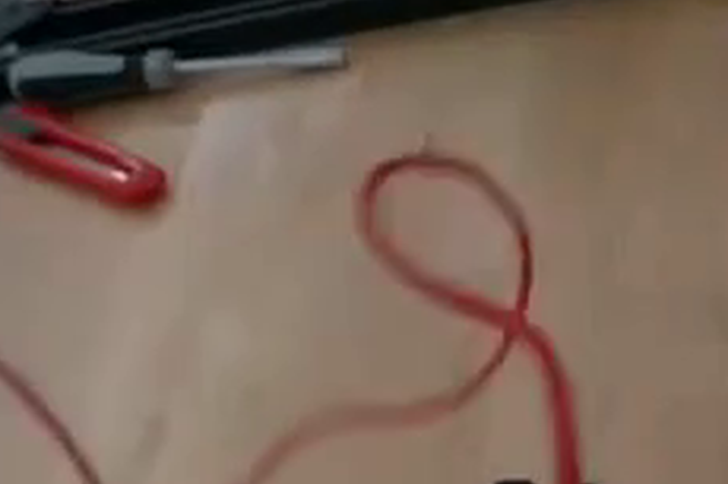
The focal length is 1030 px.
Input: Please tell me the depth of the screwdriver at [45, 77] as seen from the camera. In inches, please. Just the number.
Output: 22.3
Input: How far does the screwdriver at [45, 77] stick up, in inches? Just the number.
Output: 1.0
